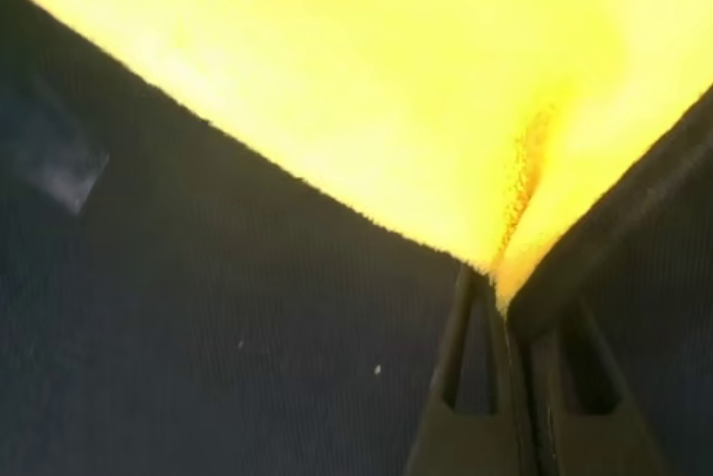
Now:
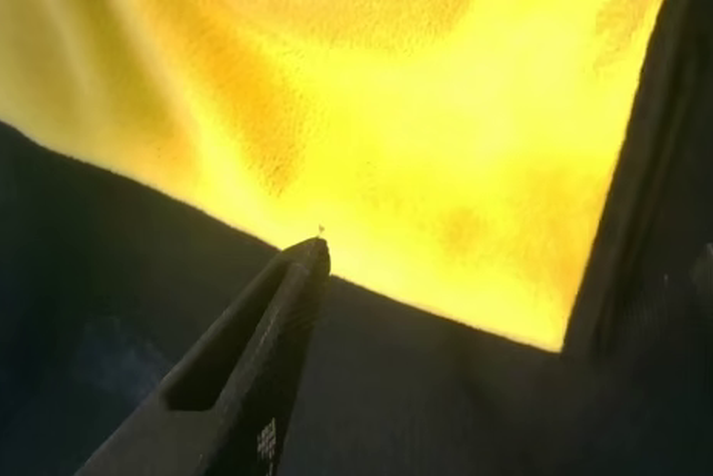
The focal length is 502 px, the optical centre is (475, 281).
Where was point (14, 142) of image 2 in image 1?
out of view
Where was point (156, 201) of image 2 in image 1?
out of view
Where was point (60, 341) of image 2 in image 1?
out of view
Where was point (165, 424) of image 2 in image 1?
on the gripper
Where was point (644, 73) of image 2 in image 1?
out of view
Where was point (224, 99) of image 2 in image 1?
out of view
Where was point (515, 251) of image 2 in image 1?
[635, 46]
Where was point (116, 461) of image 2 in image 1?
on the gripper
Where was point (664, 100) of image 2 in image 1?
out of view
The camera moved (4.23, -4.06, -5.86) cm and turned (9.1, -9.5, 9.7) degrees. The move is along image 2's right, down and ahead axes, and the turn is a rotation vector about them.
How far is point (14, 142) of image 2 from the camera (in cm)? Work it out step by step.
Same point in image 1: out of view, so can't triangulate
Estimated depth ≈ 22.5 cm
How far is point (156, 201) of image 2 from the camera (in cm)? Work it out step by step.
Same point in image 1: out of view, so can't triangulate
Estimated depth ≈ 21.7 cm
